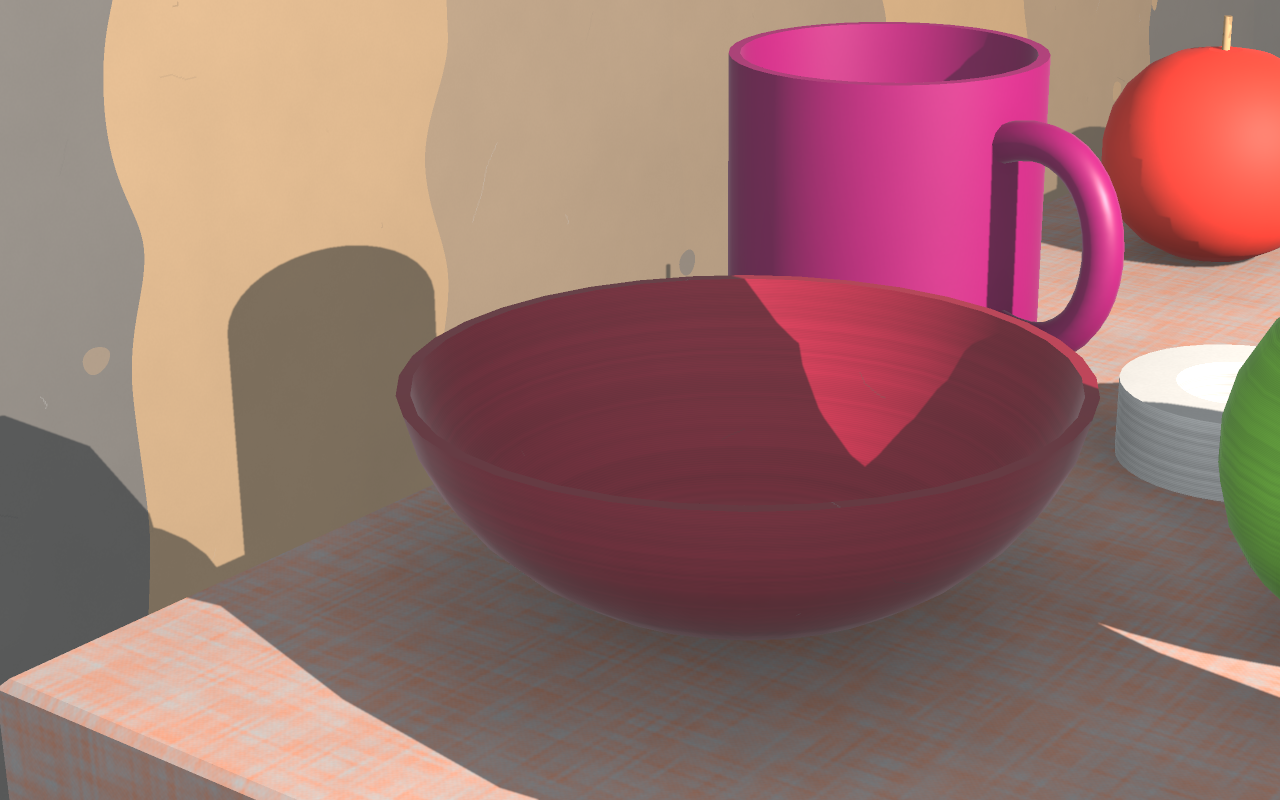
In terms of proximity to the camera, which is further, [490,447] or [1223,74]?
[1223,74]

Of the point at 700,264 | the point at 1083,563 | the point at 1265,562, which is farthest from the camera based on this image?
the point at 700,264

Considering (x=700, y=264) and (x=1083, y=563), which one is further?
(x=700, y=264)

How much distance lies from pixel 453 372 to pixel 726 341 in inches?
2.91

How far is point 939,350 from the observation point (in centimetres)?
51.9

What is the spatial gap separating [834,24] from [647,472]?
0.534 feet

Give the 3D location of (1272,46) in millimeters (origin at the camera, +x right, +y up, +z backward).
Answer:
(426, 238, -1523)

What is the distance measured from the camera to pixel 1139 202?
685 mm

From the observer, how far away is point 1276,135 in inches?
26.19

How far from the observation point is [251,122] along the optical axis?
0.787m

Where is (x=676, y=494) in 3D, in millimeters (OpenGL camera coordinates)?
(8, -22, -518)

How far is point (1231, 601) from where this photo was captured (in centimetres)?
47.2

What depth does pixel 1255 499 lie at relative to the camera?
432mm

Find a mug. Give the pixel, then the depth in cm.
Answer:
(911, 167), 55.1 cm

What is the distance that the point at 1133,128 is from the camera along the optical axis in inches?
26.83

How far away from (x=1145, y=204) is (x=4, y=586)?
1.261ft

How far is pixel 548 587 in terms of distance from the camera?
1.472 feet

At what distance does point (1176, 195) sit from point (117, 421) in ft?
1.166
